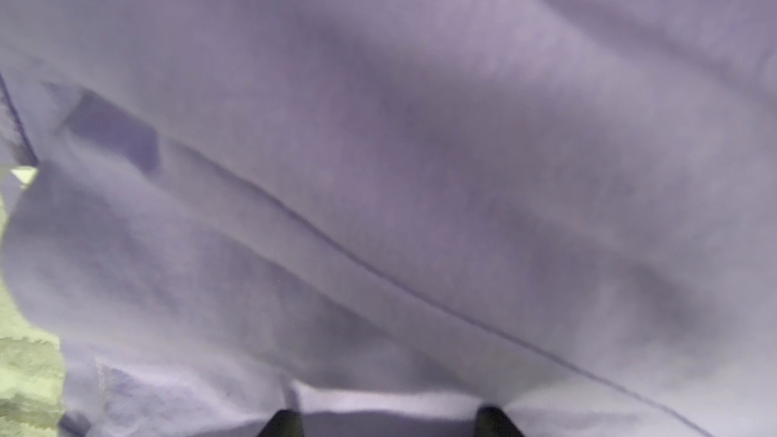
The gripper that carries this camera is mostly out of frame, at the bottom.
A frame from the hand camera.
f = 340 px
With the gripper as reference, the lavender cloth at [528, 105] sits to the right.
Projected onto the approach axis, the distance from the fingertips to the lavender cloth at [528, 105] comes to 0.009 m.
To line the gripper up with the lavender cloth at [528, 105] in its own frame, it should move 0.027 m to the right and 0.080 m up.
